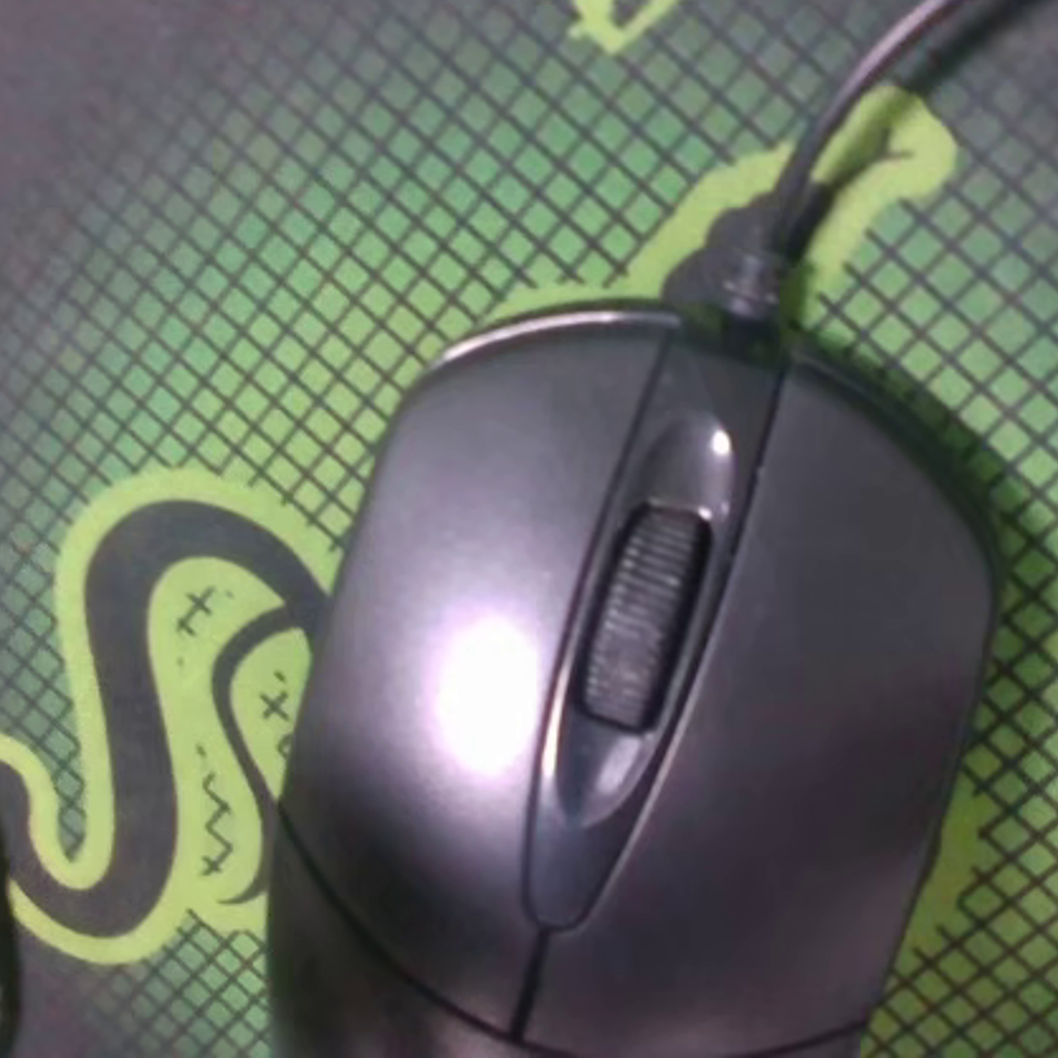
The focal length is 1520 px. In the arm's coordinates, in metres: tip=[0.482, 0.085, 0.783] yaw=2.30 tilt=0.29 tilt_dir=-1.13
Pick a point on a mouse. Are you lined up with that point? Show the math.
Mouse: pixel (636, 707)
Spot straight below the gripper: (619, 786)
Error right in the picture: about 0.000 m
Error up in the picture: about 0.006 m
Picture right, in the arm's axes = (cos(yaw), sin(yaw)) = (cos(2.30), sin(2.30)) = (-0.666, 0.746)
Picture up, in the arm's axes = (-sin(yaw), cos(yaw)) = (-0.746, -0.666)
Move = error right * picture right + error up * picture up = 0.000 * (-0.666, 0.746) + 0.006 * (-0.746, -0.666) = (-0.004, -0.004) m
Target = tip + move = (0.482, 0.085) + (-0.004, -0.004) = (0.478, 0.081) m
Distance to move = sqrt((-0.004)^2 + (-0.004)^2) = 0.006 m
Lined up (within 0.02 m)? 0.006 < 0.02, so yes
